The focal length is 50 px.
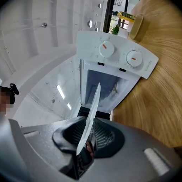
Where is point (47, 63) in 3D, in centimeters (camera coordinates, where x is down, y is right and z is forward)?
(-66.2, -106.3, 99.3)

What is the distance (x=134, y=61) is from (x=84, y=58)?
137 mm

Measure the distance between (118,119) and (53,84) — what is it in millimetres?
3820

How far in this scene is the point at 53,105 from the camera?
130.42 inches

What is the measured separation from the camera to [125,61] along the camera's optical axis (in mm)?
116

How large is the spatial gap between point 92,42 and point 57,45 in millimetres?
3721

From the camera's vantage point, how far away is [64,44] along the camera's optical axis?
2509 mm

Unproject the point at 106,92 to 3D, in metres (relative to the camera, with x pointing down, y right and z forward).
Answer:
(0.009, 0.161, 0.533)

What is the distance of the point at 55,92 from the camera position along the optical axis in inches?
130.48

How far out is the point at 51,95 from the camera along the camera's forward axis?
3044 millimetres

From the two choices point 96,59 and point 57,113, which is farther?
point 57,113

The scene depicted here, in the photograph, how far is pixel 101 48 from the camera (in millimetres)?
107

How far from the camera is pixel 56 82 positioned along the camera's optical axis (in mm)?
3202

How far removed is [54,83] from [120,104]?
12.630 feet

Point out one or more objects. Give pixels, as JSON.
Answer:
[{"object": "plate", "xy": [92, 106]}]

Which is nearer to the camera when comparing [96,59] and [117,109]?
[96,59]

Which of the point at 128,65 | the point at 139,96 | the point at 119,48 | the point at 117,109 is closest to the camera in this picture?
the point at 119,48

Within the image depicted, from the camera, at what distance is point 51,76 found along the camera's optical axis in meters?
2.76
